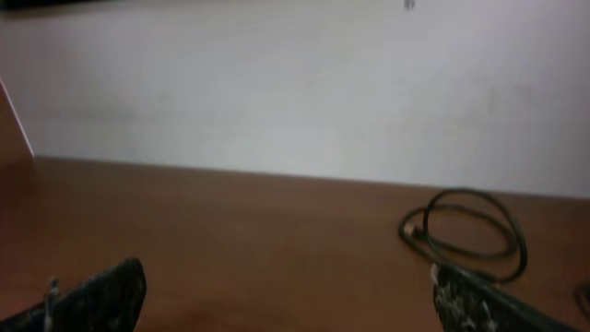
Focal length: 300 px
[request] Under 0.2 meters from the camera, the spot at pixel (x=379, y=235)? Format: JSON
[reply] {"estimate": false}
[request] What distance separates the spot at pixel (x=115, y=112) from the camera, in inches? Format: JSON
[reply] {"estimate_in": 29.9}
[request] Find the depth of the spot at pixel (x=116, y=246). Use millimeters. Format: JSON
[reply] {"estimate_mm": 452}
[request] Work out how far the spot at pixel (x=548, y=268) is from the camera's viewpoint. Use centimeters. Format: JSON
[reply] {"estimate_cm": 37.4}
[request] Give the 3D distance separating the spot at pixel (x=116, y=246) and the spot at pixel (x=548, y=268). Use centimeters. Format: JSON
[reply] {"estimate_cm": 59.5}
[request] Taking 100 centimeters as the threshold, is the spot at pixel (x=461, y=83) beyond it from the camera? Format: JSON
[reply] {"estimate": false}
